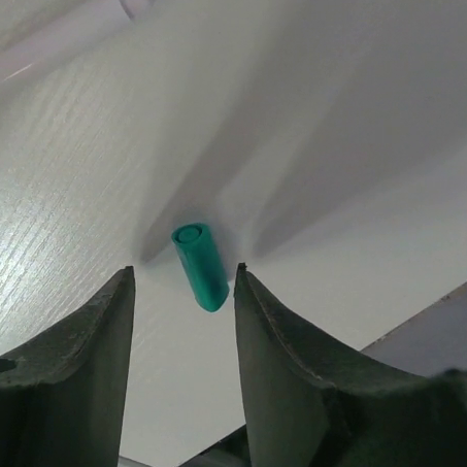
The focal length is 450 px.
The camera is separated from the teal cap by 6 in.
